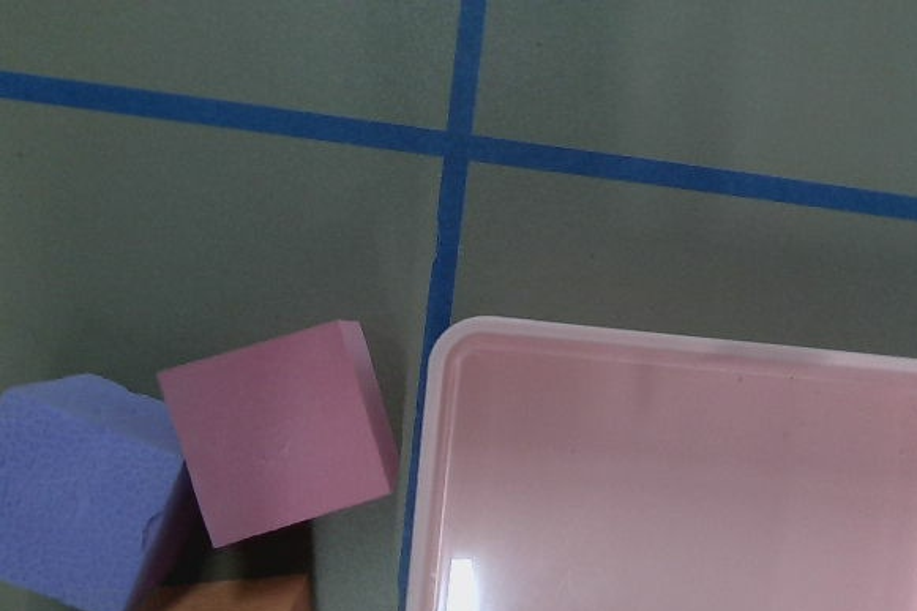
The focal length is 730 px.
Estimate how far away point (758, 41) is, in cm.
29.7
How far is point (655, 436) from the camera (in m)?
0.31
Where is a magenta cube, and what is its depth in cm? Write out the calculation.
Pixel: (281, 425)
Edges: (257, 344), (309, 518)
Size in the image = √((309 - 257)² + (518 - 344)²) = 182 px
Actual size ≈ 5.9 cm
Distance from the camera = focal length × actual size / size in the image = 730 × 5.9 / 182 = 23.7 cm
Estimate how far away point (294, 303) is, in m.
0.29
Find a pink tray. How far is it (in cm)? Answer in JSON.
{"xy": [696, 548], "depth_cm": 31.1}
